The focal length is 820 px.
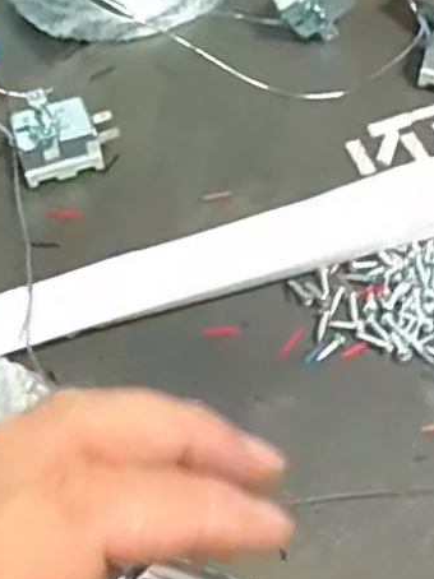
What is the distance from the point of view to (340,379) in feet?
1.010

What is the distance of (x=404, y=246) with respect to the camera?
33.8 centimetres

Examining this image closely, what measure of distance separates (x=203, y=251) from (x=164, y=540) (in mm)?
180

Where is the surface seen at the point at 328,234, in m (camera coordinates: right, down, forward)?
(0.046, -0.023, 0.336)

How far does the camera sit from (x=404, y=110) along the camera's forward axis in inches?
15.59

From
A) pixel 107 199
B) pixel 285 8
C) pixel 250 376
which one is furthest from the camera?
pixel 285 8

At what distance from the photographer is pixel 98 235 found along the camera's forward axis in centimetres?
35.6

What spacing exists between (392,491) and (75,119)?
8.11 inches

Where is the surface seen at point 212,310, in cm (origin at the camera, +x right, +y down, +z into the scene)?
(-0.2, 0.8, 32.3)

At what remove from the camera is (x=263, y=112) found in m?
0.392

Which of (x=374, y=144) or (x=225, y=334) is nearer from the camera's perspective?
(x=225, y=334)

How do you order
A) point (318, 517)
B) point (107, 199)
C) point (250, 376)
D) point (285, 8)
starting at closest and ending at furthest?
1. point (318, 517)
2. point (250, 376)
3. point (107, 199)
4. point (285, 8)

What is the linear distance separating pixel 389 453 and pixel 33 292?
0.464 ft

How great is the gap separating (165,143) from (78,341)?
0.117 metres

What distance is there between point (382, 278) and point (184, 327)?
82mm

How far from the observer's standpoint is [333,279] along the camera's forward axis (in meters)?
0.332

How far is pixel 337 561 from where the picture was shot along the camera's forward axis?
27.0 centimetres

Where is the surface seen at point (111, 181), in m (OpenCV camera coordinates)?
(-0.048, -0.049, 0.371)

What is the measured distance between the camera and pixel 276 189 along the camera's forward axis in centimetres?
37.2

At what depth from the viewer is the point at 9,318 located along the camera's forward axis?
11.82 inches

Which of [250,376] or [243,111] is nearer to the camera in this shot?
[250,376]

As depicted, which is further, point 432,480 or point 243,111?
point 243,111

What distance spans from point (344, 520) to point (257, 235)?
0.378ft
